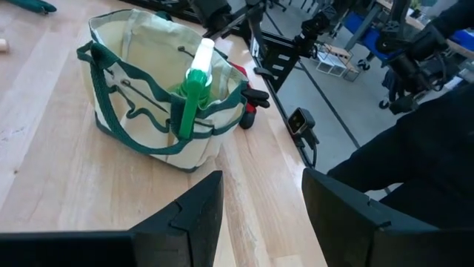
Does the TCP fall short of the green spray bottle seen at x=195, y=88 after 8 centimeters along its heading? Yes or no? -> yes
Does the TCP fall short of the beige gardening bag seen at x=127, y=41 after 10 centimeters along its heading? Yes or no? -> yes
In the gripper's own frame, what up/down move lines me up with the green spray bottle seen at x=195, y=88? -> The gripper's vertical error to the green spray bottle seen at x=195, y=88, expressed in its own frame, is 2.5 centimeters up.
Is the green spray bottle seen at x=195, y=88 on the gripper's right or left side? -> The green spray bottle seen at x=195, y=88? left.
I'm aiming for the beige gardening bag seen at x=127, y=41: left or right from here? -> It's left for the beige gardening bag seen at x=127, y=41.
